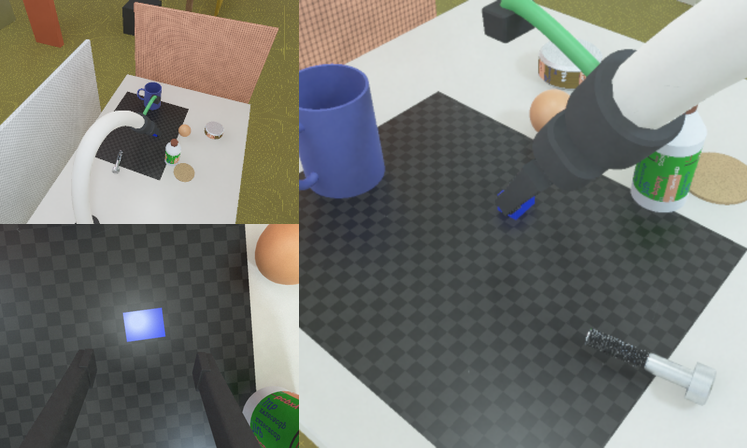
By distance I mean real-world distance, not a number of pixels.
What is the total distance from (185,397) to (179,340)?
55mm

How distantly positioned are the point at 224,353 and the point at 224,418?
10.5cm

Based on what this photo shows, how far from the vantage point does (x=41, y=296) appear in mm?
187

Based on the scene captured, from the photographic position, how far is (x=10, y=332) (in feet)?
0.616

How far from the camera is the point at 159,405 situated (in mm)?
202

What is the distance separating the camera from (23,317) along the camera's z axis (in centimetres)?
18.8

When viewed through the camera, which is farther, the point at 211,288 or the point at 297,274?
the point at 211,288

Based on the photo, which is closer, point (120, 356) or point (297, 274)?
point (297, 274)

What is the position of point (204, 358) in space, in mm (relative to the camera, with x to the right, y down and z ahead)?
(36, 15, 138)

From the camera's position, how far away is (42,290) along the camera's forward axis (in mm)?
187

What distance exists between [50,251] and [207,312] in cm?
15.1

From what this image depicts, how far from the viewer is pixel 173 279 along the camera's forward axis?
0.194 metres

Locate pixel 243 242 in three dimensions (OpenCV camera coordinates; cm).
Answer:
(8.7, -8.6, 19.5)

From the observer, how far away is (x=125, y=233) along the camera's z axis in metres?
0.188

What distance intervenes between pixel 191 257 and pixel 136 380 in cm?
12.5

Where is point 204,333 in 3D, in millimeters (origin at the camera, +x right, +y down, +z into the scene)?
(52, -2, 199)

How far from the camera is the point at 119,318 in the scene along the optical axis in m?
0.193

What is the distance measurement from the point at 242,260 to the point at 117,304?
0.123 metres

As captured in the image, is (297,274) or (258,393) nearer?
(297,274)

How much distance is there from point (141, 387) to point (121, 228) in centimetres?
14.7

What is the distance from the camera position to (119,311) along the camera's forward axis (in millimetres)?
193
